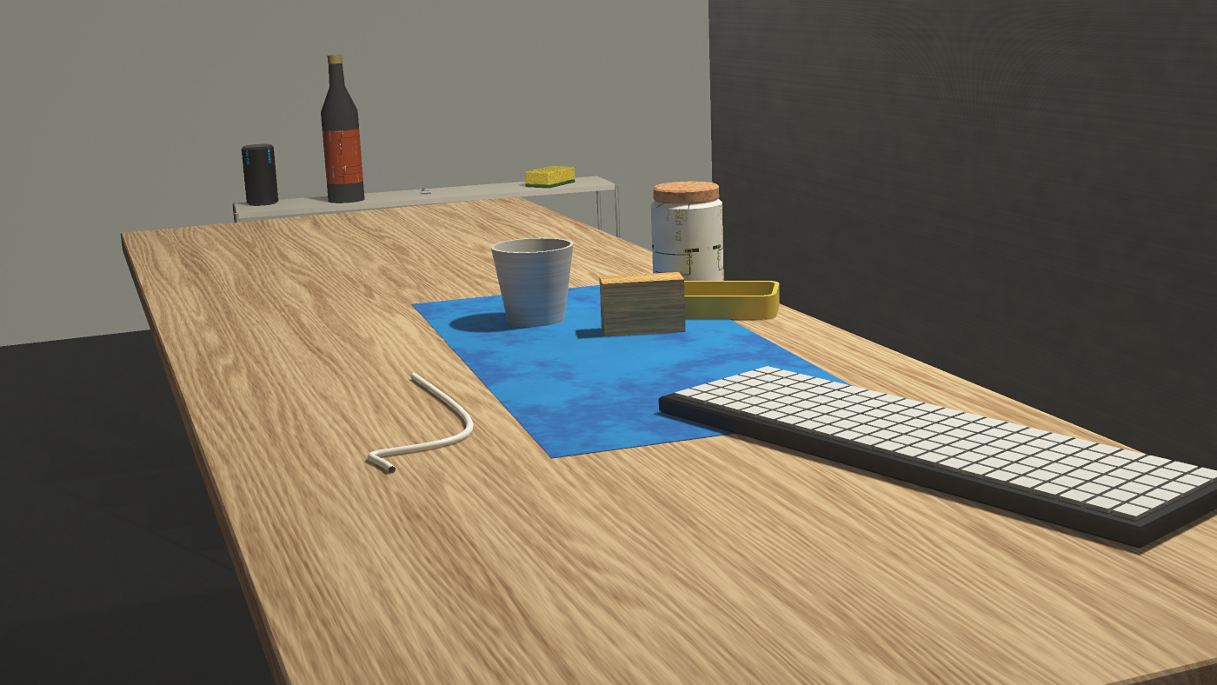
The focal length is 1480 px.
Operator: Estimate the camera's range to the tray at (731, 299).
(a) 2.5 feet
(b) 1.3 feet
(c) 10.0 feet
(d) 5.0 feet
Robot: (d)
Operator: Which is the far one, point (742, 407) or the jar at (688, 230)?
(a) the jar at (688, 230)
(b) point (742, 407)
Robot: (a)
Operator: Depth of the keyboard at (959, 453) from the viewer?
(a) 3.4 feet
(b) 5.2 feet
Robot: (a)
